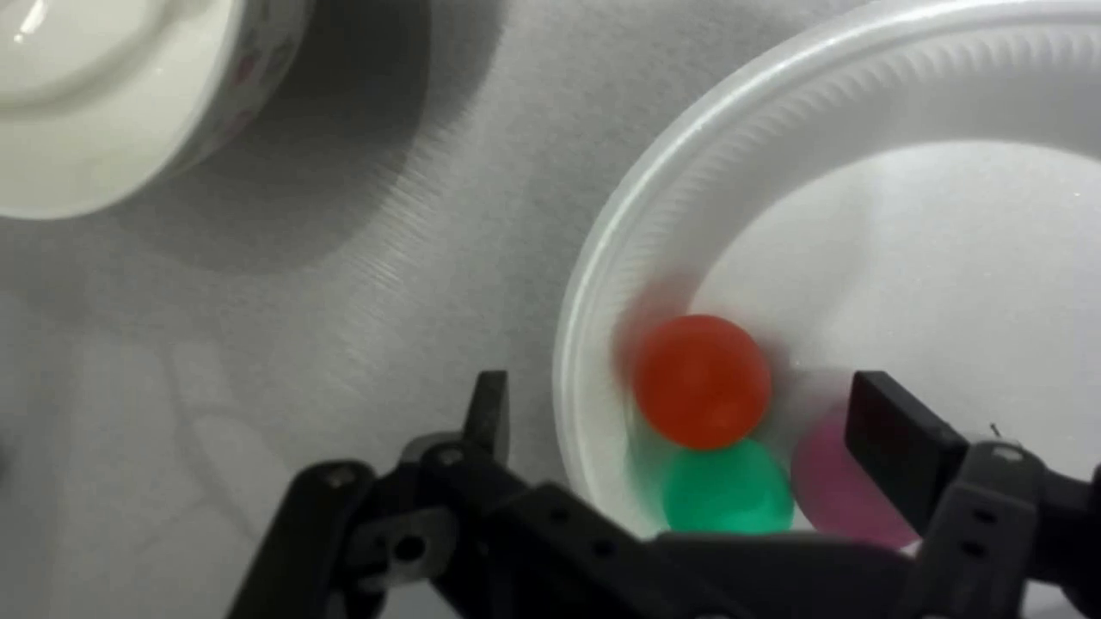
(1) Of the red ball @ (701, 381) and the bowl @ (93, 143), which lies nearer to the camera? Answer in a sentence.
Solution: The red ball @ (701, 381) and the bowl @ (93, 143) differ in depth, and the closer of them is the red ball.
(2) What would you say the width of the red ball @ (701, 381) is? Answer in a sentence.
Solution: The width across the red ball @ (701, 381) works out to 39 mm.
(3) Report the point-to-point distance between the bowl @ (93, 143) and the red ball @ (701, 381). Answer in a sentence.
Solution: Measured point to point, the bowl @ (93, 143) and the red ball @ (701, 381) are 205 mm apart.
